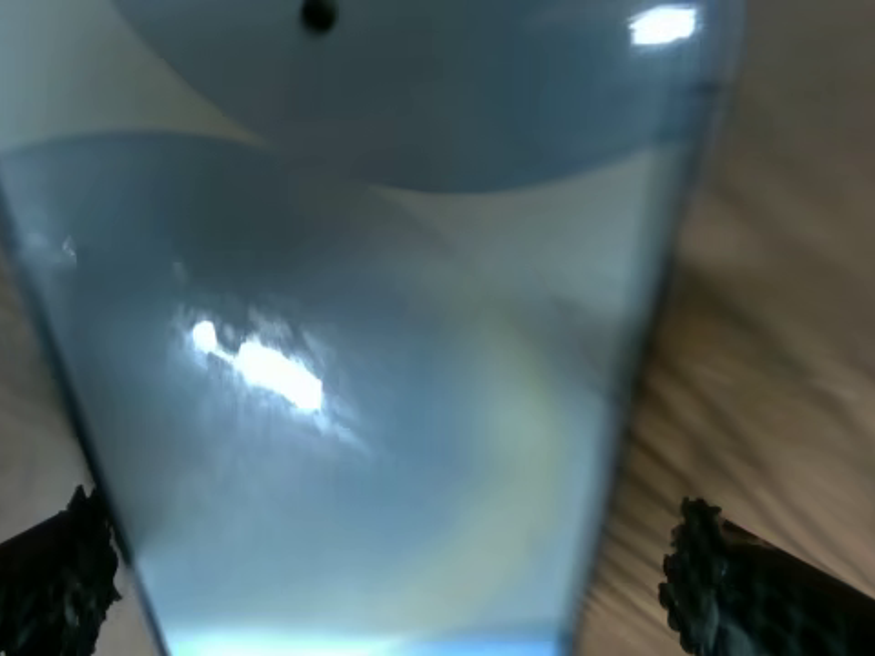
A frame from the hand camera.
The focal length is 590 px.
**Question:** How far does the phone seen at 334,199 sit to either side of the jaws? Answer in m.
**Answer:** Left by 0.007 m.

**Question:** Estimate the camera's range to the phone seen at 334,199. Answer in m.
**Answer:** Approx. 0.072 m.

